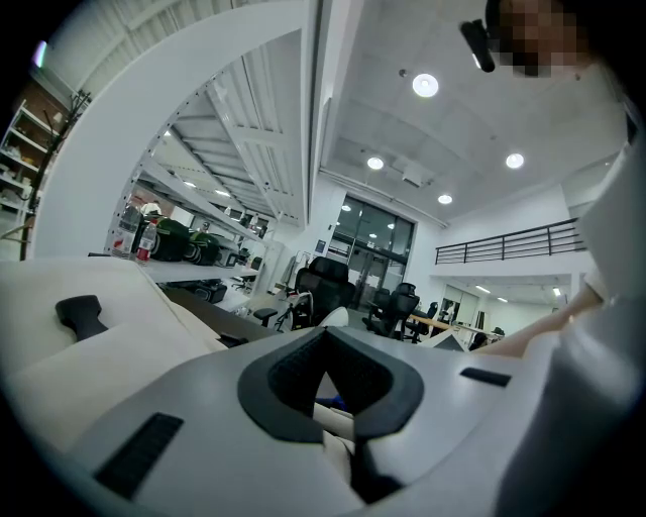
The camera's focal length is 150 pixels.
Next: the surface at (x=344, y=170) or the surface at (x=419, y=329), which is closer to the camera? Answer in a sentence.
The surface at (x=419, y=329) is closer.

Would the surface at (x=455, y=215) be more than 280 cm from the camera in this shot? Answer yes or no.
yes

Not the pixel distance, the real one: how far is the surface at (x=419, y=329) from the surface at (x=455, y=215)? Answer in a sentence.
It comes to 584 cm.

What's the distance to the surface at (x=389, y=312) from the camera position? Answer in a sentence.
Its depth is about 184 cm.

The surface at (x=400, y=228) farther than the surface at (x=195, y=304) by? Tell me briefly.
About 573 cm.

Give the depth of the surface at (x=398, y=183) relative to the camera. Answer in a sentence.
It's 554 cm away.

